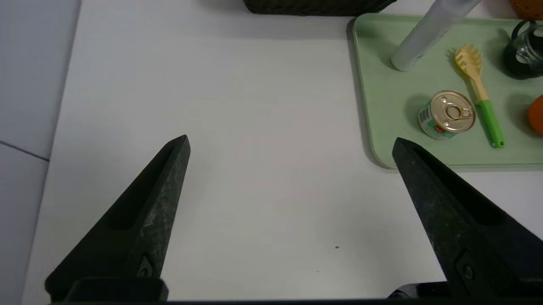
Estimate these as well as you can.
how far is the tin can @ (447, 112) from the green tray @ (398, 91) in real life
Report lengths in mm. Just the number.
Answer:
77
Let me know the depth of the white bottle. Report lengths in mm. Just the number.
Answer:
323
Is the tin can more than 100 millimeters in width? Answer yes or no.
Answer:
no
